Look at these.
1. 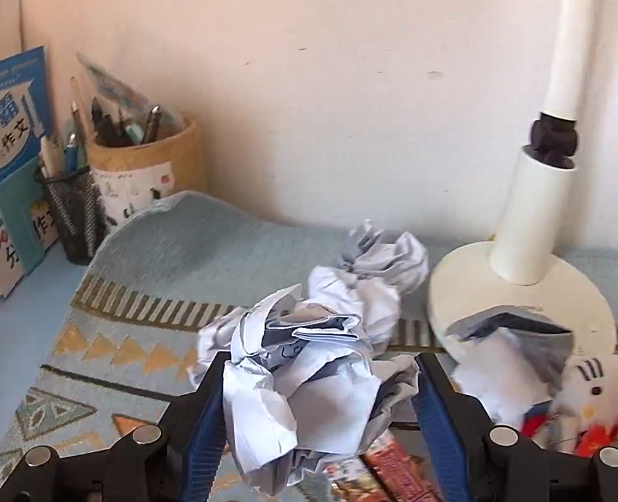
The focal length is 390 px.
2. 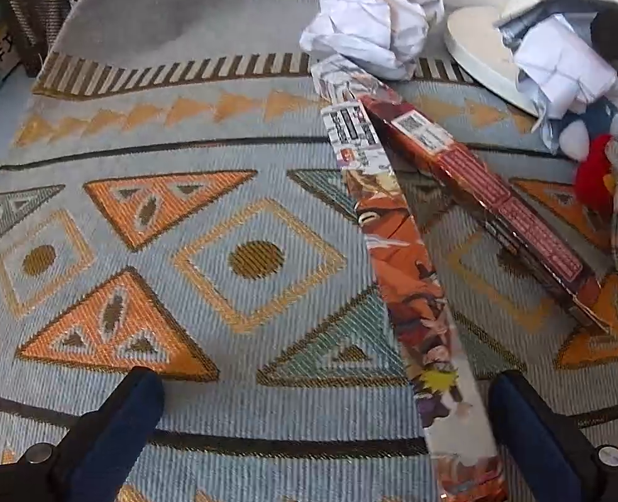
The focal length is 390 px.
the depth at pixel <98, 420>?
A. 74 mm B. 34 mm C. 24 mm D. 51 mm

A

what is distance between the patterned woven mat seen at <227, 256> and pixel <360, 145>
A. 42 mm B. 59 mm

B

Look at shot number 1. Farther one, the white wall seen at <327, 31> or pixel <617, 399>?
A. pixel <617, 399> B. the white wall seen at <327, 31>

B

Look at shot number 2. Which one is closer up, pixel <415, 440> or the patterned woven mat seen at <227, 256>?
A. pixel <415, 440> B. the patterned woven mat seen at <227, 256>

A

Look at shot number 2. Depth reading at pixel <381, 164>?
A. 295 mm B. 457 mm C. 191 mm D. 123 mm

D

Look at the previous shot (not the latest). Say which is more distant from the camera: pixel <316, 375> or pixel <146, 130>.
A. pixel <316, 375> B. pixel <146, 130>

B

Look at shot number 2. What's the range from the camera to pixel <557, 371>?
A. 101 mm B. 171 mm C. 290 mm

A

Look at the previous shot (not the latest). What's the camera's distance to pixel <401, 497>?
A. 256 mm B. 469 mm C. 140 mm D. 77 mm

C

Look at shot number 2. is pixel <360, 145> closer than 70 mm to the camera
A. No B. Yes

A

